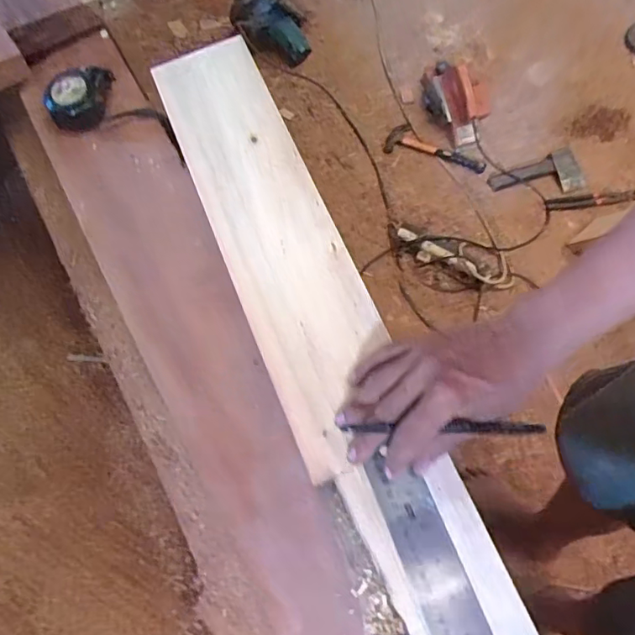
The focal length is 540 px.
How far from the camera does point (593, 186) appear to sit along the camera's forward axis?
1.446 metres

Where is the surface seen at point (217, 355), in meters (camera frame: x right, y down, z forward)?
(-0.096, 0.037, 0.520)

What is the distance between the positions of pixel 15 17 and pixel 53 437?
540 millimetres

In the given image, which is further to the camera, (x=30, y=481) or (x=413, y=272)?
(x=413, y=272)

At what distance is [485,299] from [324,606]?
98.4 centimetres

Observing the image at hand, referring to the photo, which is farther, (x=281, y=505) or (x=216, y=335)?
(x=216, y=335)

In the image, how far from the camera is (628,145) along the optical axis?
1.554 m

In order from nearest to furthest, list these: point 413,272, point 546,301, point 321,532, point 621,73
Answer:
1. point 546,301
2. point 321,532
3. point 413,272
4. point 621,73

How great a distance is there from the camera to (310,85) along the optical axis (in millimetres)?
1595

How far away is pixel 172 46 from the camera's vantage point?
1.653 metres

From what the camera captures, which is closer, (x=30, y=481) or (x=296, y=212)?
(x=296, y=212)

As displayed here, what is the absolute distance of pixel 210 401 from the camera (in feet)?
1.644

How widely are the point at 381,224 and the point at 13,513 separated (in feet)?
3.336

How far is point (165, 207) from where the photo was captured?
57.3 centimetres

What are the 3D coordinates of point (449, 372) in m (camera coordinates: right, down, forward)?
(0.094, 0.039, 0.384)

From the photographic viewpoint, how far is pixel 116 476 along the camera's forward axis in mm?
730

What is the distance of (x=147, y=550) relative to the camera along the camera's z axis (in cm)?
66.7

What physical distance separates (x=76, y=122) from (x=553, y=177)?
1254 millimetres

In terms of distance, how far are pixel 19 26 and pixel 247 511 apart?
57.2 centimetres

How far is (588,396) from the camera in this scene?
688mm

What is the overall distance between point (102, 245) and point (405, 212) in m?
0.978

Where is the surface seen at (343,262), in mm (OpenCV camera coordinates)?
(24, -51, 499)

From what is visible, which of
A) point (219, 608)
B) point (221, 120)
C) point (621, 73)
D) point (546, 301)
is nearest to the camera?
point (546, 301)
